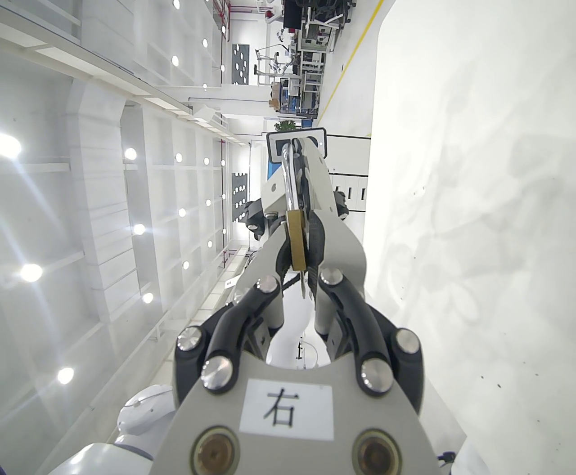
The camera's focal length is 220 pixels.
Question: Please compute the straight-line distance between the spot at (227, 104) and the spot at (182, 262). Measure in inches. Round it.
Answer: 152in

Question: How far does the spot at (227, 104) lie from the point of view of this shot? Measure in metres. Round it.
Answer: 4.87m

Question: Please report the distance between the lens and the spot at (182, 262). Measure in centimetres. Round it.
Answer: 513cm

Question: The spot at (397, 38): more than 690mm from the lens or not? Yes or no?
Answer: No

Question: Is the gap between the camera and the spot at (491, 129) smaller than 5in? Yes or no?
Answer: No

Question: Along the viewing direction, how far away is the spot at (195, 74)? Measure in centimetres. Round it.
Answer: 488cm

